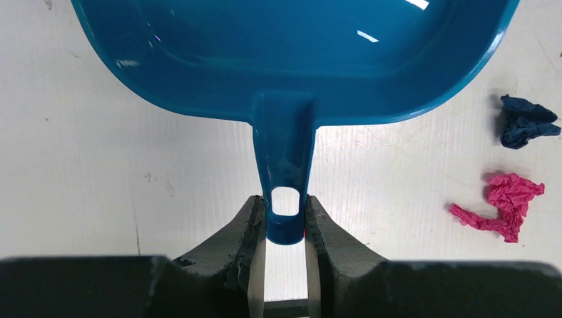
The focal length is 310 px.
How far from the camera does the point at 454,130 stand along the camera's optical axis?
28.2 cm

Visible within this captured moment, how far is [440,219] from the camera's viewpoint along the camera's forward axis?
0.972 ft

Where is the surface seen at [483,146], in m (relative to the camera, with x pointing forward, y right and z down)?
(0.288, 0.196, -0.012)

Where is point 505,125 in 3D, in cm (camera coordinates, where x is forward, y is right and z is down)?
(28.7, 21.7, -3.2)

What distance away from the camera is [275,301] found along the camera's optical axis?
0.29 m

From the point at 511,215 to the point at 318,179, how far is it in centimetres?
20.0

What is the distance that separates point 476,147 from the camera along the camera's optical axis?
0.944 ft

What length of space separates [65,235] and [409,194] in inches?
11.94

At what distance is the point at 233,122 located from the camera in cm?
25.9

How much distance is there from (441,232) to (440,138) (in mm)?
95

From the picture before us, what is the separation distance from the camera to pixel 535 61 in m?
0.28

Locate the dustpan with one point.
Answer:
[291, 55]

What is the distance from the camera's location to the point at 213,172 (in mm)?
264

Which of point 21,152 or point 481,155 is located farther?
point 481,155

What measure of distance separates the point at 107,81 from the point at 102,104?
1.8 centimetres

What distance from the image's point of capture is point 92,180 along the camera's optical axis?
0.25 meters

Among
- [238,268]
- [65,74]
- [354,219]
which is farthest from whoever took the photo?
[354,219]

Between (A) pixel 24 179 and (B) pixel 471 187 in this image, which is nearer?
(A) pixel 24 179
